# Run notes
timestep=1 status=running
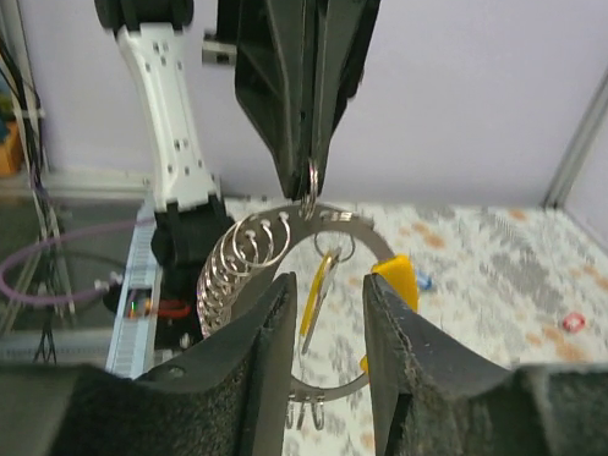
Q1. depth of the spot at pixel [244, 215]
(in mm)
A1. approx. 810 mm

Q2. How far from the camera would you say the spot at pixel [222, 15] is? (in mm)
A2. approx. 215 mm

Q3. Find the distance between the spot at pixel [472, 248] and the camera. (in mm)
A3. approx. 820 mm

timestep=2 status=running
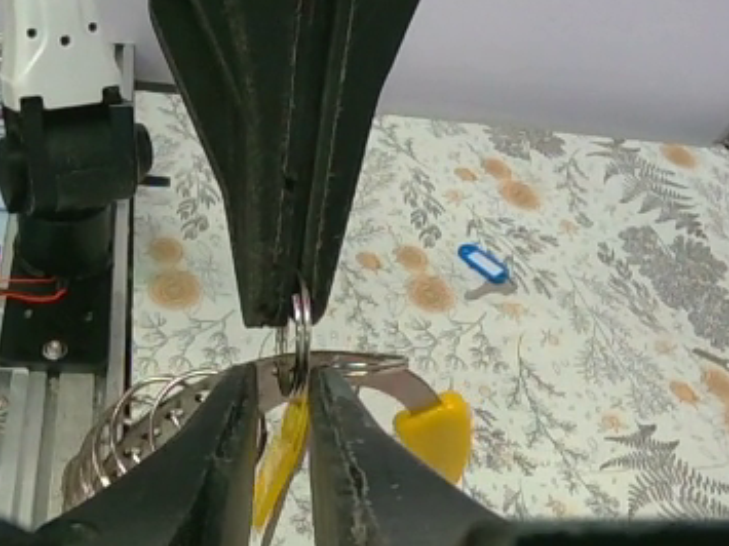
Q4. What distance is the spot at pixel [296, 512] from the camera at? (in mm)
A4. approx. 483 mm

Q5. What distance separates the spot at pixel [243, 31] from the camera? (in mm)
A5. approx. 122 mm

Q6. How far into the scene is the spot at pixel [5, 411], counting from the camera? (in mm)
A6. approx. 472 mm

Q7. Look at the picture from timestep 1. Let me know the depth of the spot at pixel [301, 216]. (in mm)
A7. approx. 177 mm

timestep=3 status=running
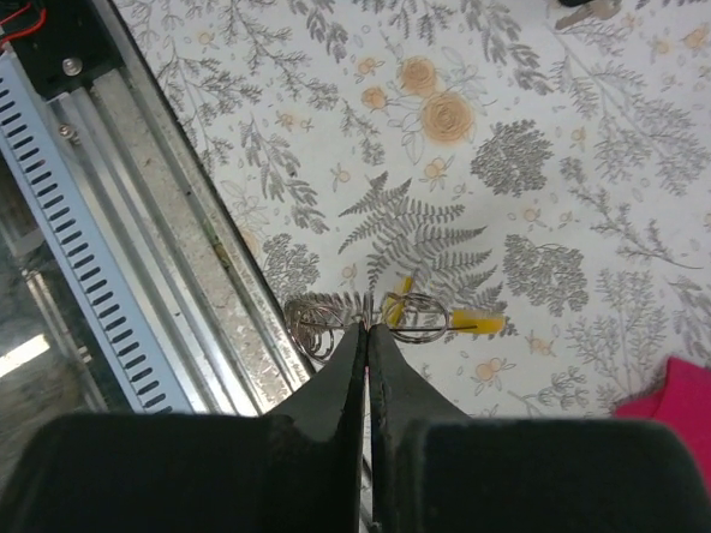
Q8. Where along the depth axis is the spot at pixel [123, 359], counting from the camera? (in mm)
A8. approx. 360 mm

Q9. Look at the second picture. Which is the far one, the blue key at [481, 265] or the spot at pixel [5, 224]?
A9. the blue key at [481, 265]

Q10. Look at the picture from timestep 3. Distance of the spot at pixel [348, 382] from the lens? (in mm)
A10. approx. 94 mm

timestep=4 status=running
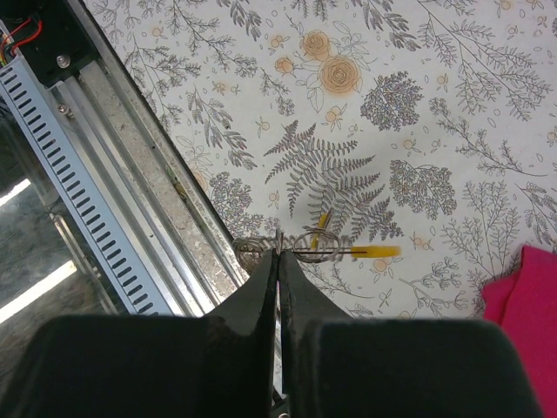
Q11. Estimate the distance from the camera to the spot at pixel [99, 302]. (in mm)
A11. approx. 356 mm

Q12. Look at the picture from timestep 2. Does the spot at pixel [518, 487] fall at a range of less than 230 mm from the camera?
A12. no

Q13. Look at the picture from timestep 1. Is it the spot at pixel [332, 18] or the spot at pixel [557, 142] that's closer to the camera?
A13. the spot at pixel [332, 18]

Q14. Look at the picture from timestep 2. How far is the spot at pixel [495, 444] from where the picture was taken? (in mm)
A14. approx. 560 mm

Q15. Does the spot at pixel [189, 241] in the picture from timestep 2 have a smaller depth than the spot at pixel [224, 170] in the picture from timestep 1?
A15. yes

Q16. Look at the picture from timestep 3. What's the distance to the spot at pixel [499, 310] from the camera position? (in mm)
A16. approx. 345 mm

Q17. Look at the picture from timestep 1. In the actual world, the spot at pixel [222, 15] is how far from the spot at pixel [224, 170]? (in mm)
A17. approx. 676 mm

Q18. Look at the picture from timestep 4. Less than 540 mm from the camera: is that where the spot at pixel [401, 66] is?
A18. yes

